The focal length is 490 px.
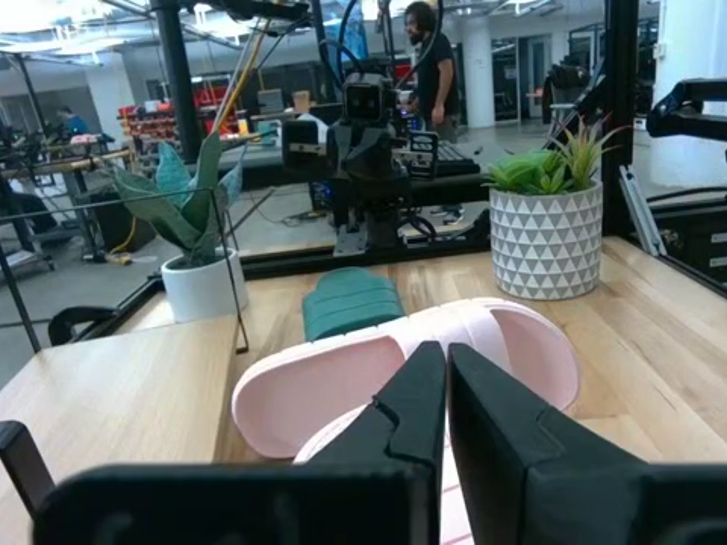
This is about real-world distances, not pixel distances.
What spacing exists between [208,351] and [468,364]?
1.229ft

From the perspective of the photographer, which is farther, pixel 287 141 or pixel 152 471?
pixel 287 141

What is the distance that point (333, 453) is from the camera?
0.060m

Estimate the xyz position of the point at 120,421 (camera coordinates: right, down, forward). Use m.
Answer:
(-0.172, 0.106, 0.358)

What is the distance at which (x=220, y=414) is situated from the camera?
34.9 centimetres

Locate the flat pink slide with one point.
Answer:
[343,380]

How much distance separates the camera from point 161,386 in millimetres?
391

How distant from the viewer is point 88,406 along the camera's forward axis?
38.3cm

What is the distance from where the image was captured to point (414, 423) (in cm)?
6.8

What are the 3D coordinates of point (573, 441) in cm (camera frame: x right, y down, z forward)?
(2.7, 2.2, 6.1)

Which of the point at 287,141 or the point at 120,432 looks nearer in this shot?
the point at 120,432

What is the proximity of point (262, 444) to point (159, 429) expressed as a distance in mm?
76

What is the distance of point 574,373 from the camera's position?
1.135 ft

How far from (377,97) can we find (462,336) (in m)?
0.373

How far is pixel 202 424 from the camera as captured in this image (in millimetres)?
341

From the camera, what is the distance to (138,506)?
36 millimetres

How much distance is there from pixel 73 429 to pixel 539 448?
0.385m
